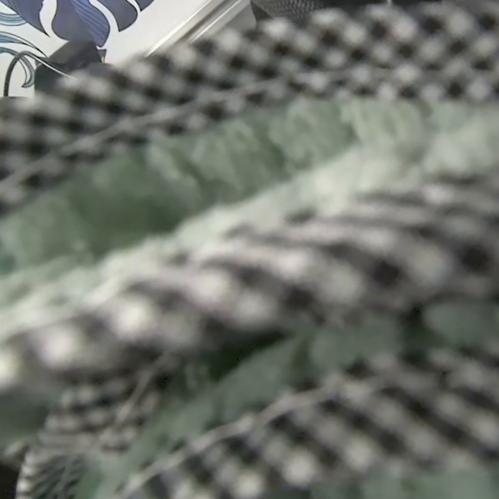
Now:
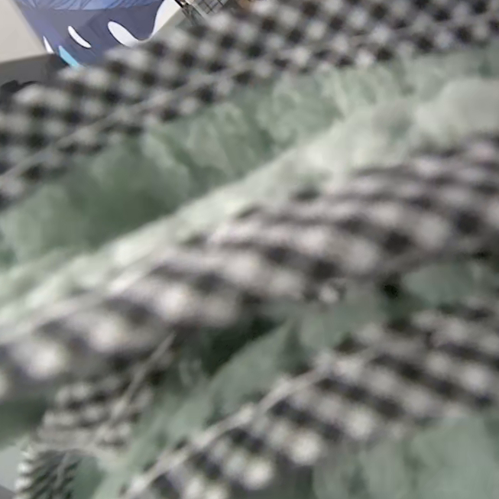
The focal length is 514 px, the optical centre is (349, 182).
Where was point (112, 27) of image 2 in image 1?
out of view
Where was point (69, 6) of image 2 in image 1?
out of view
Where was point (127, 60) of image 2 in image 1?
moved
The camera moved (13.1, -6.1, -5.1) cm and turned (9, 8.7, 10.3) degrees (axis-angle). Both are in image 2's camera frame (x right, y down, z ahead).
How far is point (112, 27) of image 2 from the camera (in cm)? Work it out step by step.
In image 1: out of view, so can't triangulate
Depth ≈ 61.1 cm
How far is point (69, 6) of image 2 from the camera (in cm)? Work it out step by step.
In image 1: out of view, so can't triangulate
Depth ≈ 59.3 cm
